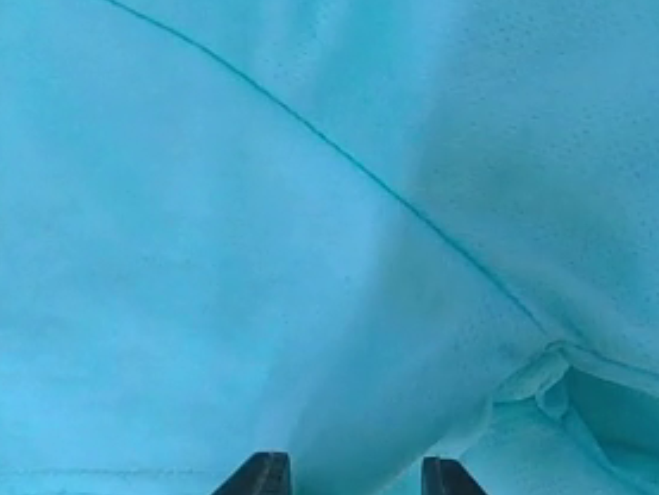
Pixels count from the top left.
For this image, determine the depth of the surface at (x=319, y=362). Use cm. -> 18.4
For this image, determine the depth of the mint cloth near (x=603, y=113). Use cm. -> 15.2
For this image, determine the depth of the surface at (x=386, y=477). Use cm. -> 17.1
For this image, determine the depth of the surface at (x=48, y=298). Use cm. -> 21.3
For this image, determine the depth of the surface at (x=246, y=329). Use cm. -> 19.2
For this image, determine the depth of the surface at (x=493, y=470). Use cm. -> 17.1
